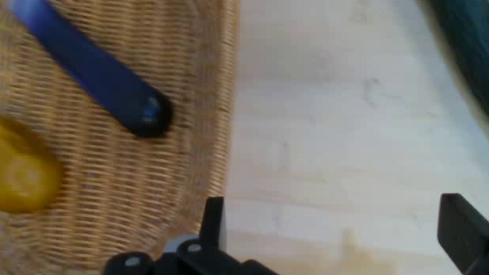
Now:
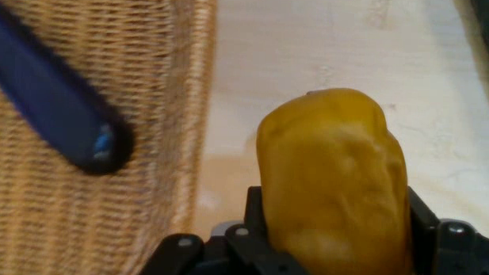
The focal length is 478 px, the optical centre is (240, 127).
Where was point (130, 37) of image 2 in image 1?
[164, 37]
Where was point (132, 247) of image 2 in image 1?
[175, 201]
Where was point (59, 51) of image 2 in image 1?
[108, 50]
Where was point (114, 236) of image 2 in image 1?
[159, 193]
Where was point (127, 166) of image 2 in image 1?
[167, 136]
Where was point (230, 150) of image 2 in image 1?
[249, 120]
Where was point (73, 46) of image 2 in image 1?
[119, 46]
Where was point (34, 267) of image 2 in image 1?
[90, 224]
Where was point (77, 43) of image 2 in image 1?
[122, 44]
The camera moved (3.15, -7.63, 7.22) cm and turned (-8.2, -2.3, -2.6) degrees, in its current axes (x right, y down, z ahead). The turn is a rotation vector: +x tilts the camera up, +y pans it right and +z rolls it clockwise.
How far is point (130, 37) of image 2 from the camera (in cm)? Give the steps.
Match in image 1: (164, 37)
Lens distortion: small
Without the rotation = (164, 37) rotated by (8.2, 2.3, 2.6) degrees = (187, -39)
Parallax in y = -39 - 37 = -76 px
Pixels from centre = -39 - 127 = -166 px
Depth = (focal length * move down - pixels from centre * move ahead) / parallax = (478 * (-7.63) - (-166) * 7.22) / (-76) = (-3647.14 - (-1198.52)) / (-76) = -2448.62 / (-76) = 32.2 cm
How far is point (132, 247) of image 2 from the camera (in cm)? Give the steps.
Match in image 1: (175, 201)
Lens distortion: small
Without the rotation = (175, 201) rotated by (8.2, 2.3, 2.6) degrees = (193, 129)
Parallax in y = 129 - 247 = -118 px
Pixels from centre = 129 - 127 = 2 px
Depth = (focal length * move down - pixels from centre * move ahead) / parallax = (478 * (-7.63) - 2 * 7.22) / (-118) = (-3647.14 - 14.44) / (-118) = -3661.58 / (-118) = 31.0 cm
